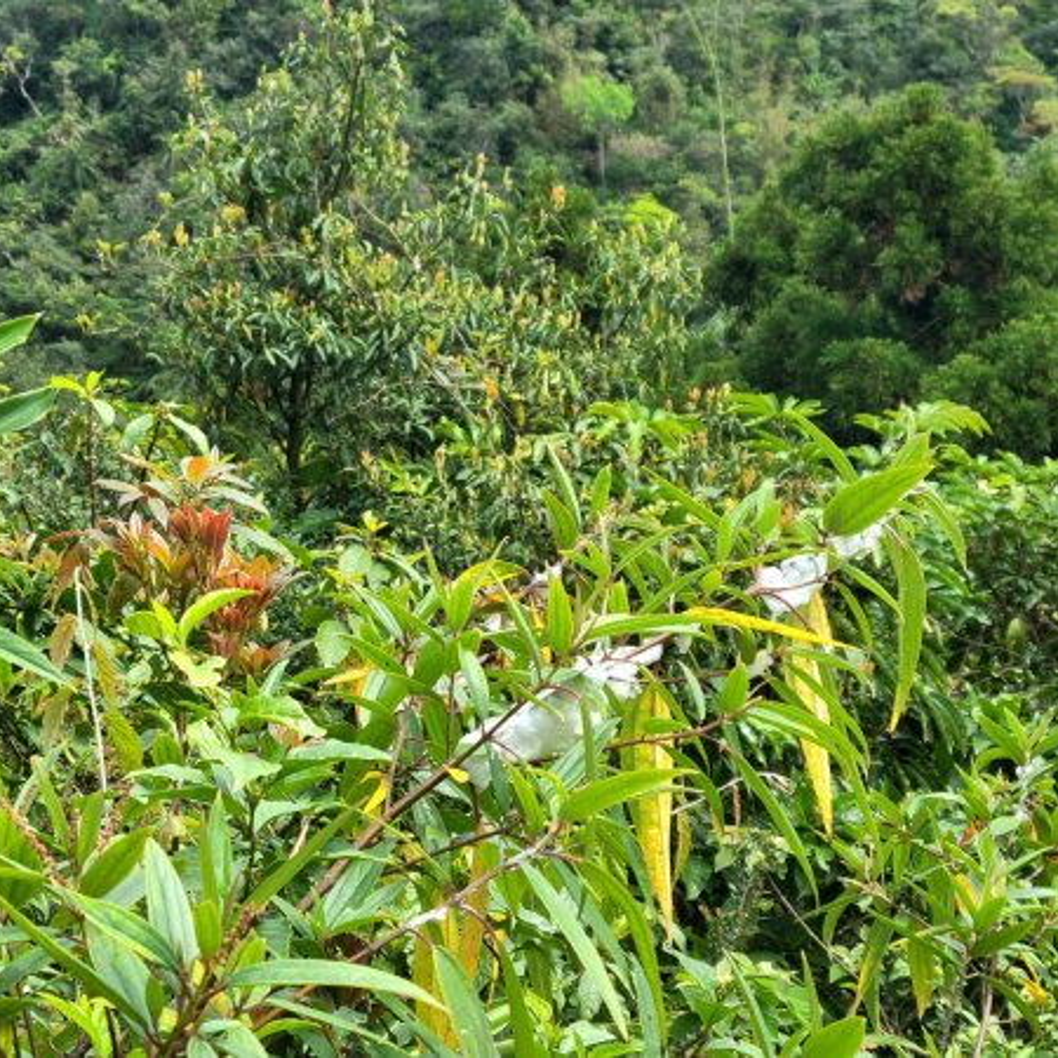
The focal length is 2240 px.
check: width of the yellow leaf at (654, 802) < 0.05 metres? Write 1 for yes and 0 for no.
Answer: 1
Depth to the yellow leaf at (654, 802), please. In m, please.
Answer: 1.59 metres
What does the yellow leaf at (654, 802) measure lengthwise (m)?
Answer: 0.17 metres
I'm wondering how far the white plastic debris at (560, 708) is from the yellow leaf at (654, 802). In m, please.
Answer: 0.11 metres
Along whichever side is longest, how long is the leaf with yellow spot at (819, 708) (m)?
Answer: 0.17 metres
